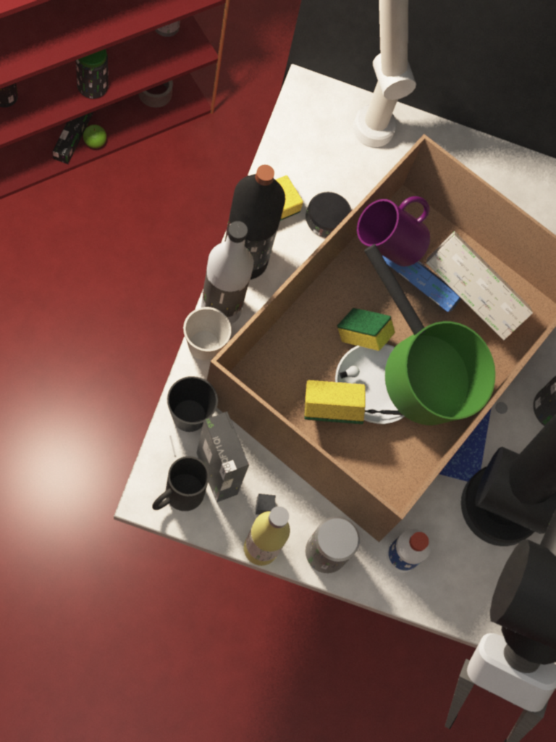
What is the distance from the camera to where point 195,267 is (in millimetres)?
3024

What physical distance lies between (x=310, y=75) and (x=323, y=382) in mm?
688

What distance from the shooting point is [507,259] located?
2150 millimetres

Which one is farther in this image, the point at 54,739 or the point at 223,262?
the point at 54,739

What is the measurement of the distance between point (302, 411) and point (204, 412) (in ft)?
0.573

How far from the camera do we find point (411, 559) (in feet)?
6.054

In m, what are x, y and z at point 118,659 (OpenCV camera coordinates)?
(-0.374, 0.676, 2.635)

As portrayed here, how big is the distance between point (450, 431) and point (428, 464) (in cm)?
7.8

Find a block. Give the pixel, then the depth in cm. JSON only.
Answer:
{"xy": [265, 503], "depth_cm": 190.8}

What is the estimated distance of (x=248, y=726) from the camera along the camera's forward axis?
2621 millimetres

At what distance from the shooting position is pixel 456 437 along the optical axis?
6.648 ft

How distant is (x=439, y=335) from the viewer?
201.0 centimetres

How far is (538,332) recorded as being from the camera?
6.971ft

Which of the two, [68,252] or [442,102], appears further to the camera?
[68,252]

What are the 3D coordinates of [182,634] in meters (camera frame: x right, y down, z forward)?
(-0.227, 0.626, 2.676)

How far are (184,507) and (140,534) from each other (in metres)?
0.892

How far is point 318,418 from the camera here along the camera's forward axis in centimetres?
193.0

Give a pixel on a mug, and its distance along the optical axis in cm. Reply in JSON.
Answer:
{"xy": [185, 482], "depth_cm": 192.8}

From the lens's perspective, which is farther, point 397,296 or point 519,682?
point 397,296
